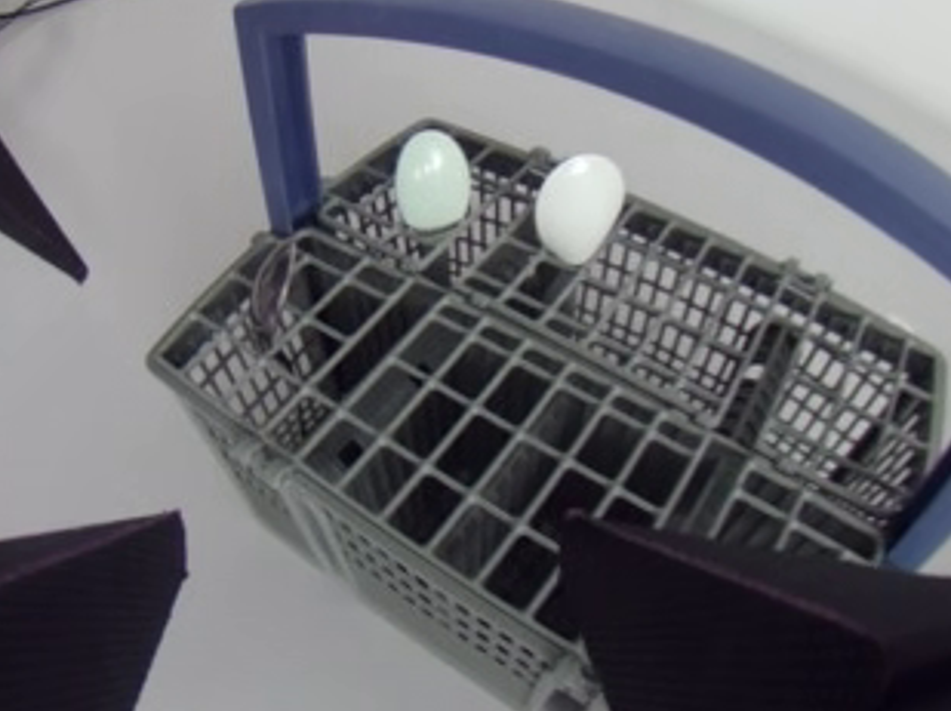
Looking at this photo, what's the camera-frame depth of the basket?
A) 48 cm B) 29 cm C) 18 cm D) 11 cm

C)

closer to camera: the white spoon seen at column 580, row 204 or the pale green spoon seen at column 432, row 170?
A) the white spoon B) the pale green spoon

A)

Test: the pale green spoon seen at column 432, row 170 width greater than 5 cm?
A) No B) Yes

A)

